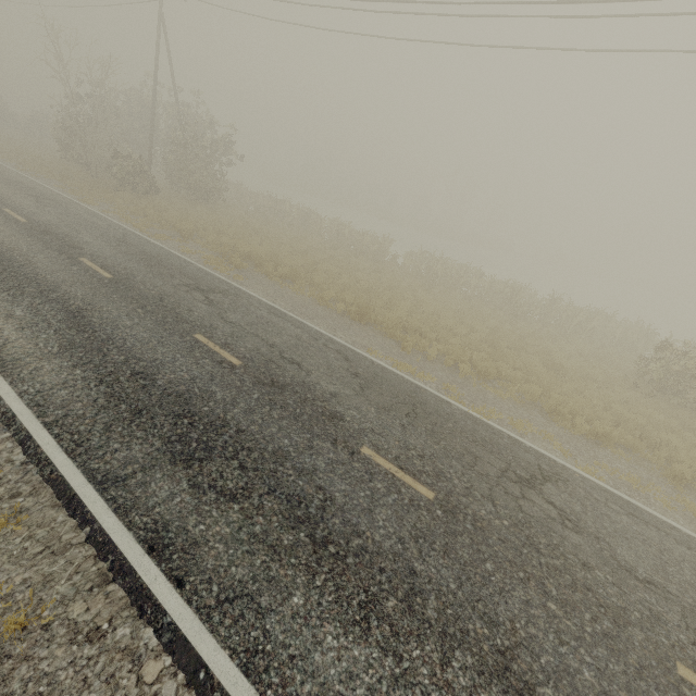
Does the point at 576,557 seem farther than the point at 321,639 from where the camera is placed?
Yes

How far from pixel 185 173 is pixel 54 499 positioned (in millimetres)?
24323

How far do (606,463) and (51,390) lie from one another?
12.2 m

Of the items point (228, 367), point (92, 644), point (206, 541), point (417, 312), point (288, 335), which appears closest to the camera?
point (92, 644)

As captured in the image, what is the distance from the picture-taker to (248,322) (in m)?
10.1

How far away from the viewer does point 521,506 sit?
6.30 meters

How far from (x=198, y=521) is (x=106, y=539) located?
3.39ft

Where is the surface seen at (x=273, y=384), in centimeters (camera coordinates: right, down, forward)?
(-164, 80, 767)

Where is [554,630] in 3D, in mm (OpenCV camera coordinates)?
(2649, 3627, 4473)

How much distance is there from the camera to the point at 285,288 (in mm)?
14336

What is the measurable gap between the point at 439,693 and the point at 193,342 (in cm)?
766

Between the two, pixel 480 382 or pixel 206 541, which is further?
pixel 480 382

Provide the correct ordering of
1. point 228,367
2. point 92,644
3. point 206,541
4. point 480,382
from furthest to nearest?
point 480,382 → point 228,367 → point 206,541 → point 92,644

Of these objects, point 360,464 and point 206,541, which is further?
point 360,464

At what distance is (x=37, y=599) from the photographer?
368cm

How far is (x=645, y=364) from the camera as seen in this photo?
46.2ft

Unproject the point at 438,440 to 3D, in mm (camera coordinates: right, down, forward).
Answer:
(1934, 1980, 7410)

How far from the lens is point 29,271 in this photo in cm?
952

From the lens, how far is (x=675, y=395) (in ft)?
44.6

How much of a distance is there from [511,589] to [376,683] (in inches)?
91.1

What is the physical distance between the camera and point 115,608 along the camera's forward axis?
3754 millimetres

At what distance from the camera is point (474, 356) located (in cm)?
1238
